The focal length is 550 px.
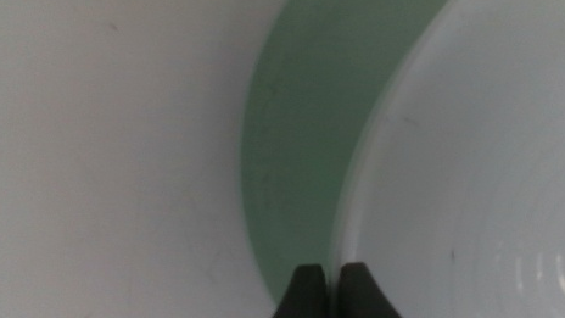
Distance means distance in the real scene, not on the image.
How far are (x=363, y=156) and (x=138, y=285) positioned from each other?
8.5cm

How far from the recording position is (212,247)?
0.185 metres

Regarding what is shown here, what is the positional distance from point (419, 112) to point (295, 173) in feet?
0.182

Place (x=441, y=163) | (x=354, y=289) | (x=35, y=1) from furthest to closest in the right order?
(x=35, y=1) > (x=441, y=163) > (x=354, y=289)

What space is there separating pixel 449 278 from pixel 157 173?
0.314 ft

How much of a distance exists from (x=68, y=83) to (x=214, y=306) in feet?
0.278

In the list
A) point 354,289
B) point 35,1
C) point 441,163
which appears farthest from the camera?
point 35,1

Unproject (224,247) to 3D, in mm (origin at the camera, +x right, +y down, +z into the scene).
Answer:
(-19, 30, 186)

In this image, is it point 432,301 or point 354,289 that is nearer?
point 354,289

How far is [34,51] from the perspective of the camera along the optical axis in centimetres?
17.1

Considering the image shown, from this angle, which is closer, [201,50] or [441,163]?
[441,163]

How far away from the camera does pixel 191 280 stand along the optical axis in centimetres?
18.5

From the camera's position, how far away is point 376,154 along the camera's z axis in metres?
0.151

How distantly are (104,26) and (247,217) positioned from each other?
74mm

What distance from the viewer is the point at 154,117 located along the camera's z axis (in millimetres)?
178

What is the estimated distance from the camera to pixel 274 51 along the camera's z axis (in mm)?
182

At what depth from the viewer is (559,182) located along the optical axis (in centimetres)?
14.7

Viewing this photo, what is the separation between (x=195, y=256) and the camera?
18.4 cm

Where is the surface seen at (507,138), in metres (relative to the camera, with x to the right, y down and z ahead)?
(0.061, -0.006, 0.145)

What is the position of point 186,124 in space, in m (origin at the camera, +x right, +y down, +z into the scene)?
(-0.031, -0.011, 0.180)

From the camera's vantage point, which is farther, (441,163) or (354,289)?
(441,163)

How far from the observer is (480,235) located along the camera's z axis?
0.147 m

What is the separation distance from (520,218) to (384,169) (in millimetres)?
40
